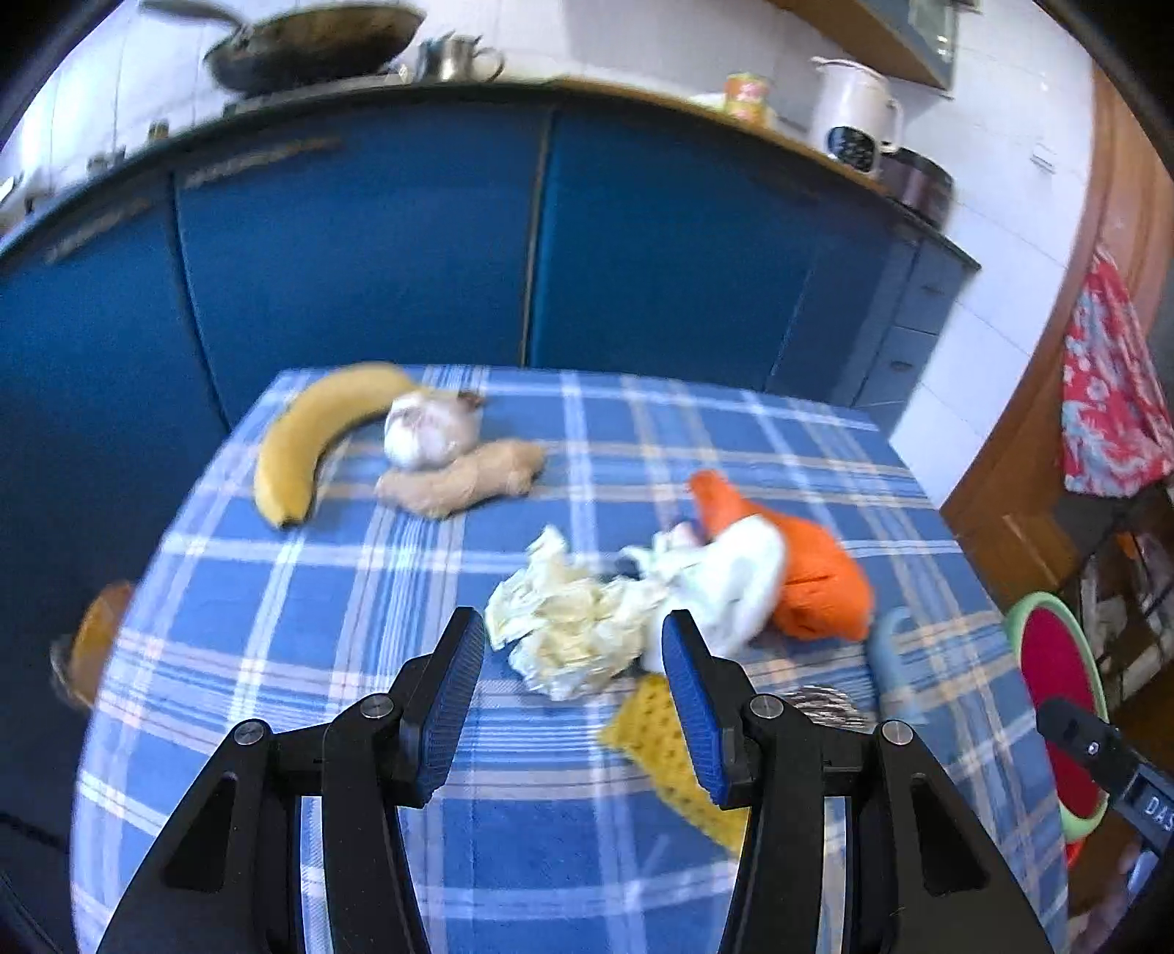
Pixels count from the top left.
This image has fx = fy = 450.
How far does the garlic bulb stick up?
around 3.5 centimeters
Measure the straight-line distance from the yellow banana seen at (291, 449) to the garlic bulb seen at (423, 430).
around 7.8 centimeters
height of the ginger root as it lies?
around 2.2 centimeters
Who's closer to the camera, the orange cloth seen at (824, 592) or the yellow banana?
the orange cloth
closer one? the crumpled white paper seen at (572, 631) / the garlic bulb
the crumpled white paper
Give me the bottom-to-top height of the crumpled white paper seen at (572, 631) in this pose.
around 4.2 centimeters
